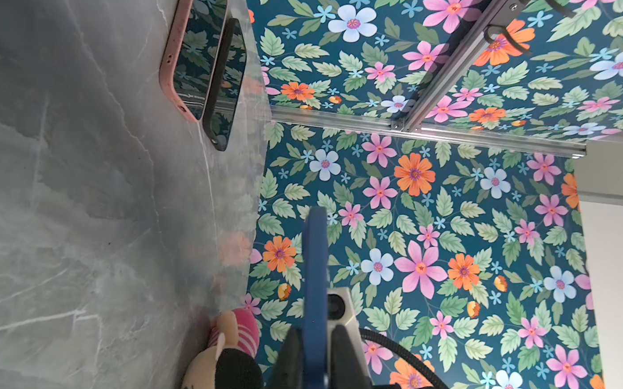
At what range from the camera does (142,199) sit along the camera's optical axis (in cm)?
23.5

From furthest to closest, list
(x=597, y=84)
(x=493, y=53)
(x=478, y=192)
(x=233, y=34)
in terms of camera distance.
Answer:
(x=478, y=192) > (x=597, y=84) > (x=493, y=53) > (x=233, y=34)

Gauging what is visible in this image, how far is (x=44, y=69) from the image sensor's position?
5.42 inches

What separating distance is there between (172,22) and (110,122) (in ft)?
0.346

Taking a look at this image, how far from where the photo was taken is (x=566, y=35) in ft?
1.536

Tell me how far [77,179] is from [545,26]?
2.084ft

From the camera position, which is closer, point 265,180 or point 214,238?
point 214,238

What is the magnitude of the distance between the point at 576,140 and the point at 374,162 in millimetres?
596

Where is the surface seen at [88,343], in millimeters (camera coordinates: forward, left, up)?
(196, 139, -87)

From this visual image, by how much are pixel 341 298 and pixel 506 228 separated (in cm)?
76.4

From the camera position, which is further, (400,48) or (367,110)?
(367,110)

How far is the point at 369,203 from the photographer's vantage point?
0.834 meters

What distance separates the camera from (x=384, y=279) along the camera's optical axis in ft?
2.635

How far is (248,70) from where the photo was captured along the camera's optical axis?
500 mm

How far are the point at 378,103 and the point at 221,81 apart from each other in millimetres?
518

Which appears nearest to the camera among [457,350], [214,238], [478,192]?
[214,238]

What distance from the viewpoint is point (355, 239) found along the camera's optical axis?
2.687 feet

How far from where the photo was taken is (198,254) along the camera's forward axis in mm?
374

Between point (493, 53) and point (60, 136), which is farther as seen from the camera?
point (493, 53)

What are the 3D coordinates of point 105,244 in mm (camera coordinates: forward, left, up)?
(199, 133, -30)

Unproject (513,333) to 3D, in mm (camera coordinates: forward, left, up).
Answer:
(784, -528, -338)

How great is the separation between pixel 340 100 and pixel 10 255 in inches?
28.28

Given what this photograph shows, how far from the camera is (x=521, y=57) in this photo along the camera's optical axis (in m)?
0.528
